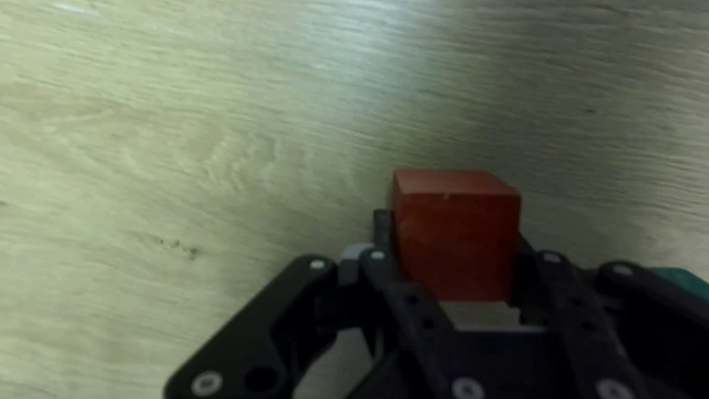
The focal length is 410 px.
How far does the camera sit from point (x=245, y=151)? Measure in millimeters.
Roughly 205 mm.
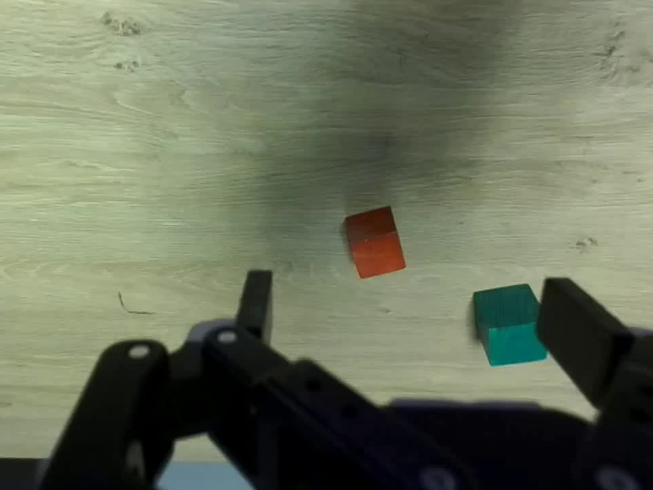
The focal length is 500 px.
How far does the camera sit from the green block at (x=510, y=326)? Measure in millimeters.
Roughly 441 mm.
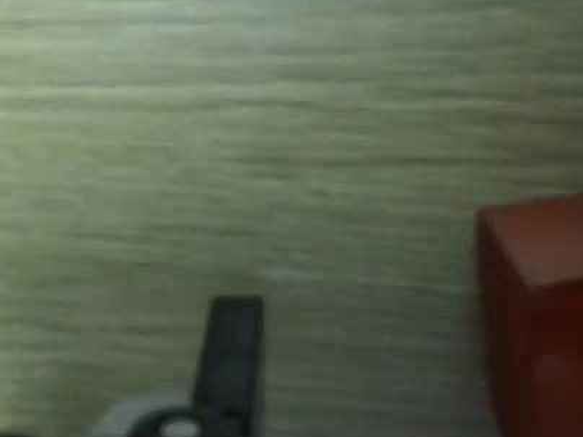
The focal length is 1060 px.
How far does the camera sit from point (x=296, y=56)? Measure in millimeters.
Roughly 170 mm.
